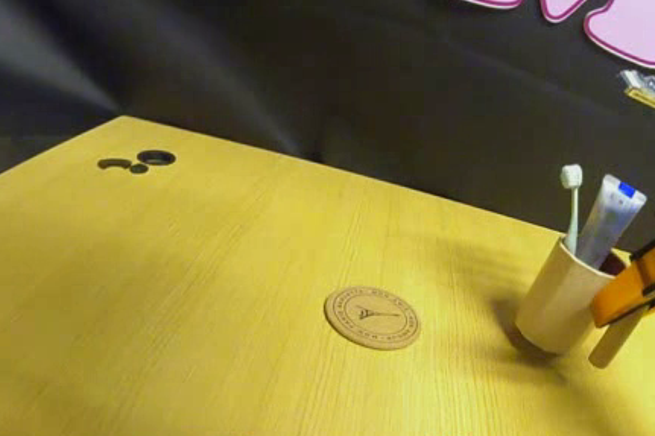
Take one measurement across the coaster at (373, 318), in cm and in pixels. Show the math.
True size ~ 9.2 cm
Edge pixels: (325, 301), (419, 333)
Size in the image = sqrt((419 - 325)**2 + (333 - 301)**2) = 99 px
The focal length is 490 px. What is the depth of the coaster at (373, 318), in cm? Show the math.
Depth = focal length * true size / size in the image = 490 * 9.2 / 99 = 45.5 cm
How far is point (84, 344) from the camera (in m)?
0.307
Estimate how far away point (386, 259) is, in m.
0.547
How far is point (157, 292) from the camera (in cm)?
38.7
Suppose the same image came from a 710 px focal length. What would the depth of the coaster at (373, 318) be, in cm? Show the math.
Depth = focal length * true size / size in the image = 710 * 9.2 / 99 = 66.0 cm
